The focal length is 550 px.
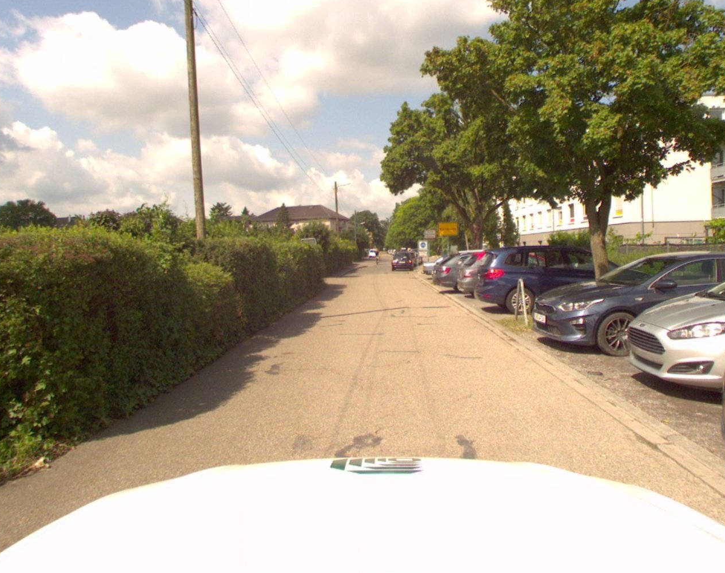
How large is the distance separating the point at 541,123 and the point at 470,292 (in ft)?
25.9

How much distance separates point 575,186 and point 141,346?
326 inches

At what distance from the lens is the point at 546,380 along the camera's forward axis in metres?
6.50

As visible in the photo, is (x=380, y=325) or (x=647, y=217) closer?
(x=380, y=325)

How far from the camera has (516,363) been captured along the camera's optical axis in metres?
7.55

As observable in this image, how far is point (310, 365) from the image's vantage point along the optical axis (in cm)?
763

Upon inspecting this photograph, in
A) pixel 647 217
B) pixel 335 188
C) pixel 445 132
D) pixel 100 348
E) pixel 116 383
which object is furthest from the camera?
pixel 335 188

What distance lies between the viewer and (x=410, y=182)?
2455cm

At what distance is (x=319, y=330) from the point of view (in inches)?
434

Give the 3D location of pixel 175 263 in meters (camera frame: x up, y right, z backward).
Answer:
(0.31, -2.40, -7.20)

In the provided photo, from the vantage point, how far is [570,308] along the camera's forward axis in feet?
26.9

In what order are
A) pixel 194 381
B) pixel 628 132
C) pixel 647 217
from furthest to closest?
pixel 647 217
pixel 628 132
pixel 194 381

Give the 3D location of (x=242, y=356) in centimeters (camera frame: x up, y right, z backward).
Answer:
(-102, -178, -839)

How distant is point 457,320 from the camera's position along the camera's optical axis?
12322mm

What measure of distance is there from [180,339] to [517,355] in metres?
4.65

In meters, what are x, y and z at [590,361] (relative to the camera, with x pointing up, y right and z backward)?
(-1.00, 3.15, -7.67)

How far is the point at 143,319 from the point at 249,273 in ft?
13.5

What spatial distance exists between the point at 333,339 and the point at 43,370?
5677mm

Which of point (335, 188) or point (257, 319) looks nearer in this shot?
point (257, 319)

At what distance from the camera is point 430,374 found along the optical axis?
698cm

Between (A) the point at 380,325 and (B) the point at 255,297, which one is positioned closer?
(B) the point at 255,297

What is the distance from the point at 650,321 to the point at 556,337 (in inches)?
90.5

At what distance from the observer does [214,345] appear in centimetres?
855
